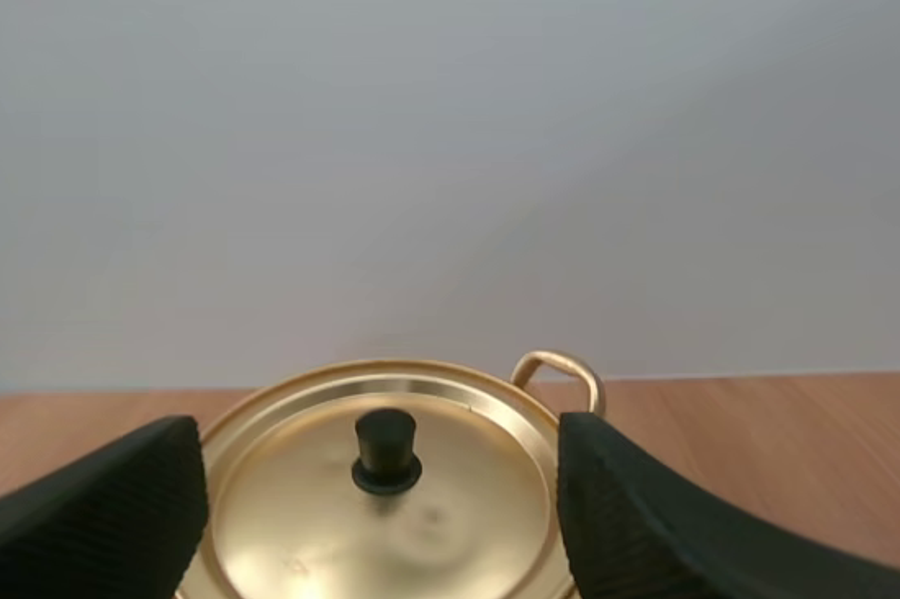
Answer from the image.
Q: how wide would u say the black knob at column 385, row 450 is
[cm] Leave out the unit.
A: 2.0
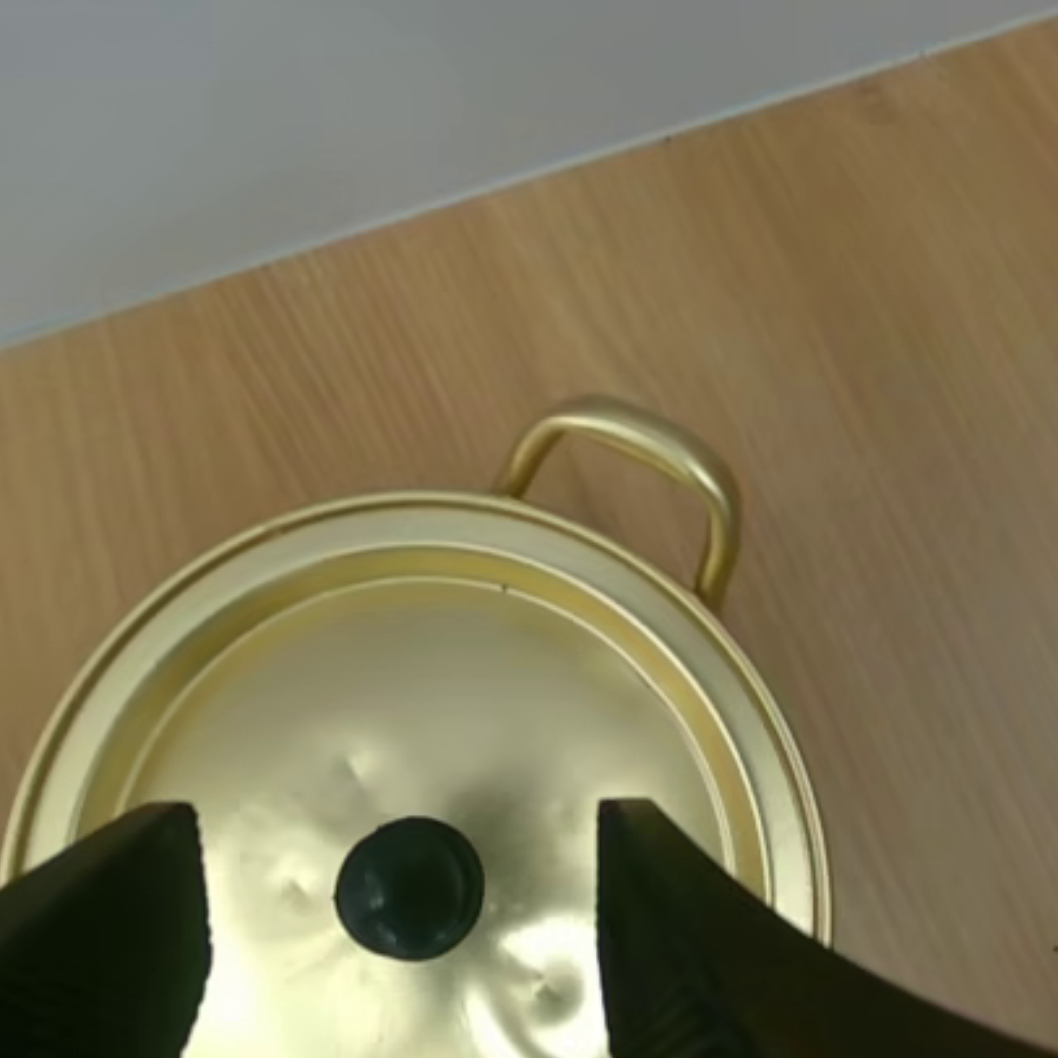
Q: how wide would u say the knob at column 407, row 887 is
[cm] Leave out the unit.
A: 2.7
